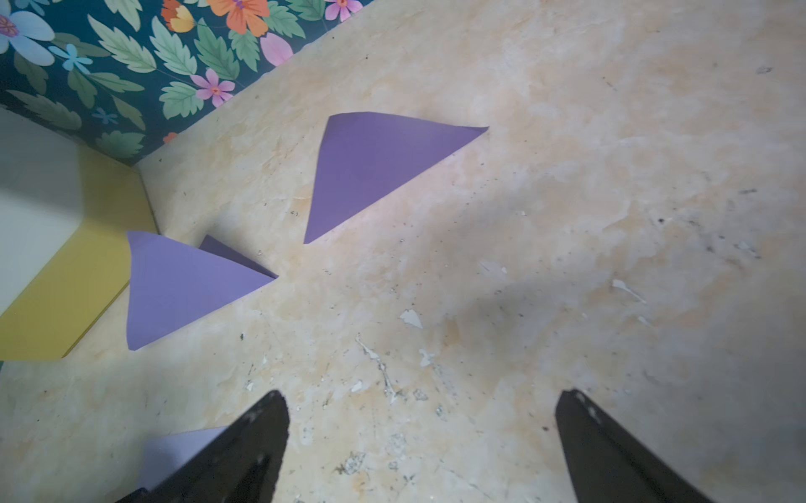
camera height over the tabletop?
Roughly 0.208 m
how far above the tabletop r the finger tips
Roughly 0.108 m
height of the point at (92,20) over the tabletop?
Roughly 0.138 m
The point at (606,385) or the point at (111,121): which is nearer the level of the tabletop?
The point at (606,385)
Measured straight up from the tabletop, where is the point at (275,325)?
Roughly 0.000 m
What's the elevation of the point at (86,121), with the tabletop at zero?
Roughly 0.075 m
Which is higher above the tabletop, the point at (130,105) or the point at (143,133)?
The point at (130,105)
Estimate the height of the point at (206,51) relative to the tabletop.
Roughly 0.054 m
